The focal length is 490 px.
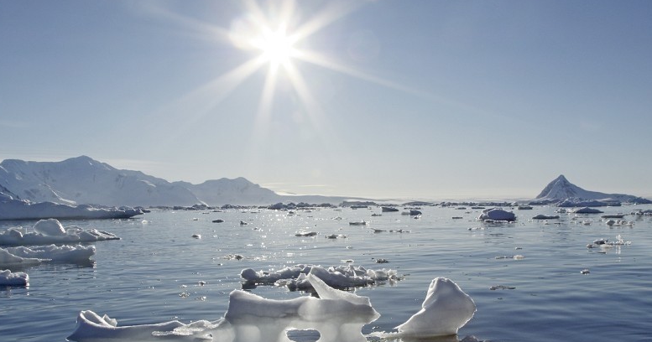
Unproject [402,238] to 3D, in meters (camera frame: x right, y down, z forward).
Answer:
(4.15, 3.68, 26.89)

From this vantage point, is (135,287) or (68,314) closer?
(68,314)

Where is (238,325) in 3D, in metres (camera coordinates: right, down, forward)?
(-1.02, 1.81, 5.78)

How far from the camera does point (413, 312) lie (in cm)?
905

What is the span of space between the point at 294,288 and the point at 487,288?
4490mm

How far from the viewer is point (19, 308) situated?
10564mm

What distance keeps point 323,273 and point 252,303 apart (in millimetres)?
6478

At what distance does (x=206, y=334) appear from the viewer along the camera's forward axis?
6.52 metres

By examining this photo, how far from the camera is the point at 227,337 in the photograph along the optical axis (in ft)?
19.4

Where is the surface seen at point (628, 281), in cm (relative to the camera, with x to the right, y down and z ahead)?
(738, 269, 1205)

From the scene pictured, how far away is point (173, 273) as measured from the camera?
15.5 metres

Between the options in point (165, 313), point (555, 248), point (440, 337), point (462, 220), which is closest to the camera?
point (440, 337)

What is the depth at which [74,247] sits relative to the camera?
20.7 m

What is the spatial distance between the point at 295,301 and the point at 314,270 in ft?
21.1

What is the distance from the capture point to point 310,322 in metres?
5.75

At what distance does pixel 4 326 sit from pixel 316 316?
21.4 ft

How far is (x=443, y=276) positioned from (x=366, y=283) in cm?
247

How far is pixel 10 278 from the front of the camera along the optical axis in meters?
13.9

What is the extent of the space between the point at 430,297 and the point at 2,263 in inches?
685

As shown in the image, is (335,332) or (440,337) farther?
(440,337)

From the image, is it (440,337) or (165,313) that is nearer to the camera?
(440,337)

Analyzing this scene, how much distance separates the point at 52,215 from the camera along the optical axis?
63.3m

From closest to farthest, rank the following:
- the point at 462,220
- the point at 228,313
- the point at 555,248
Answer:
the point at 228,313
the point at 555,248
the point at 462,220
